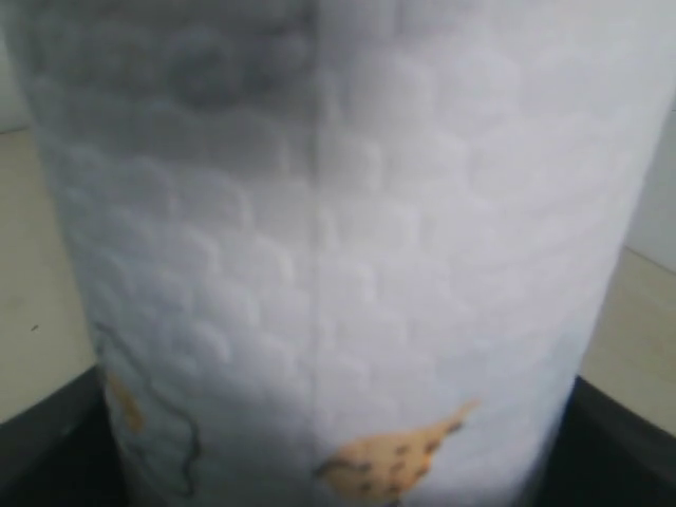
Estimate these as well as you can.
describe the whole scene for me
A white, quilted paper towel roll fills most of the view, very close to the camera and slightly blurry. It has an orange print with dark spots near the bottom and another orange and dark line print at the lower left. Dark shapes sit at both lower corners, with a plain beige surface and pale walls behind.
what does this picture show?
A close-up of a white embossed paper towel roll with orange printed designs, between two dark shapes at the bottom corners.
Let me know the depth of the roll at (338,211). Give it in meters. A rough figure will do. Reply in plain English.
Estimated at 0.05 m.
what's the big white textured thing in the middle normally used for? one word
Wiping
